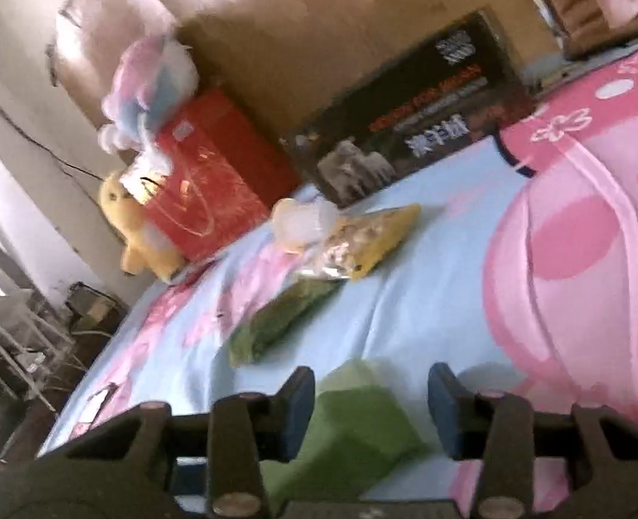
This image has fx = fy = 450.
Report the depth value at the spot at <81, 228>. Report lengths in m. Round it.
Around 0.88 m
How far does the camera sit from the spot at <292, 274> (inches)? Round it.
Around 14 in
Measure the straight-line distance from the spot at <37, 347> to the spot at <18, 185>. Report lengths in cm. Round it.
Around 35 cm
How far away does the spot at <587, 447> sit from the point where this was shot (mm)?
Around 63 mm
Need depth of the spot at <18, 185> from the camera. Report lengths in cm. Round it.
Around 80 cm
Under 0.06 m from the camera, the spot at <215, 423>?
No
